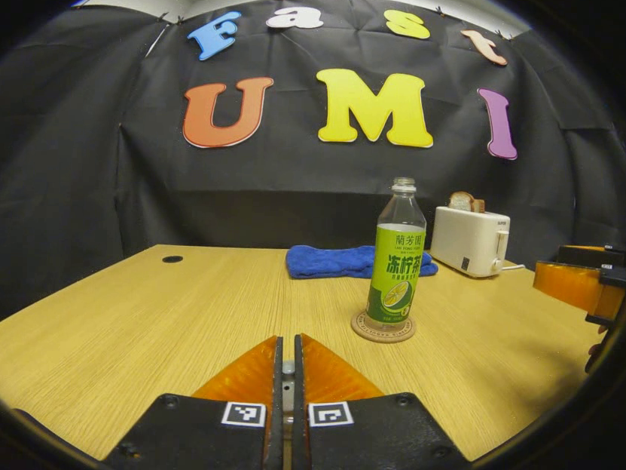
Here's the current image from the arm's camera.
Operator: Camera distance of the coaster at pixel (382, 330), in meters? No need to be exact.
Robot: 0.27 meters
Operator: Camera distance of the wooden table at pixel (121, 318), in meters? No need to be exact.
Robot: 0.24 meters
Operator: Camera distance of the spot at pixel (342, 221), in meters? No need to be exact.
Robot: 0.65 meters
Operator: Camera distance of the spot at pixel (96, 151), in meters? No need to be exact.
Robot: 0.53 meters
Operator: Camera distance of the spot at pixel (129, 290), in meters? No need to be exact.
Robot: 0.33 meters
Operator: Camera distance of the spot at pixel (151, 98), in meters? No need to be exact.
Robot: 0.61 meters
